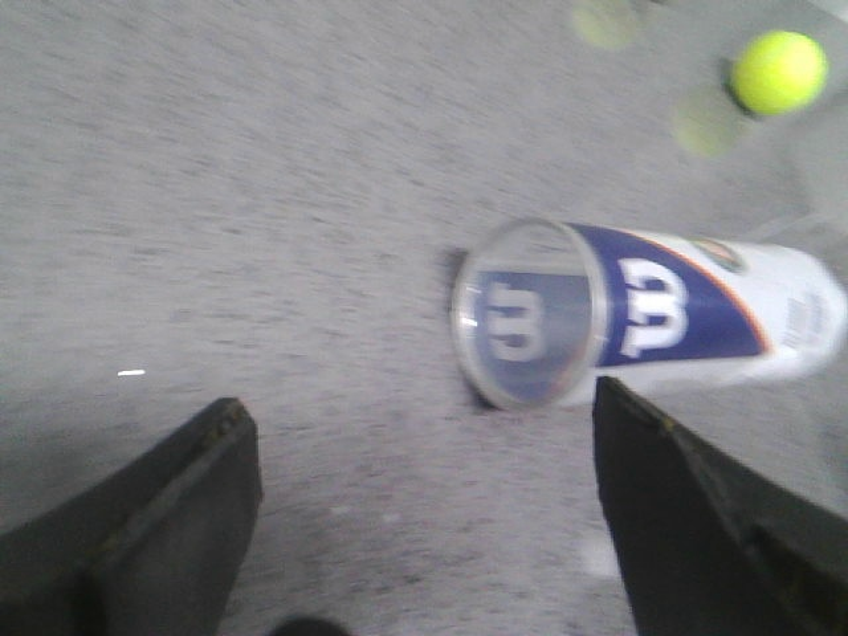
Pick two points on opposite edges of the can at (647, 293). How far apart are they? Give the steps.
True span ≈ 6.3 cm
Opposite edges: (643, 232), (656, 394)
Span in the image = √((656 - 643)² + (394 - 232)²) = 163 px
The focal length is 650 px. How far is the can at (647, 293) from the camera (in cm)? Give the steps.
Depth = focal length × true span / span in the image = 650 × 6.3 / 163 = 25.1 cm
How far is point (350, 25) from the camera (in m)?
0.323
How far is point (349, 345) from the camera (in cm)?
24.6
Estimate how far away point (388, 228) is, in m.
0.281
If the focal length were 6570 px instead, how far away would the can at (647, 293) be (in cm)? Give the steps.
Depth = focal length × true span / span in the image = 6570 × 6.3 / 163 = 253.9 cm
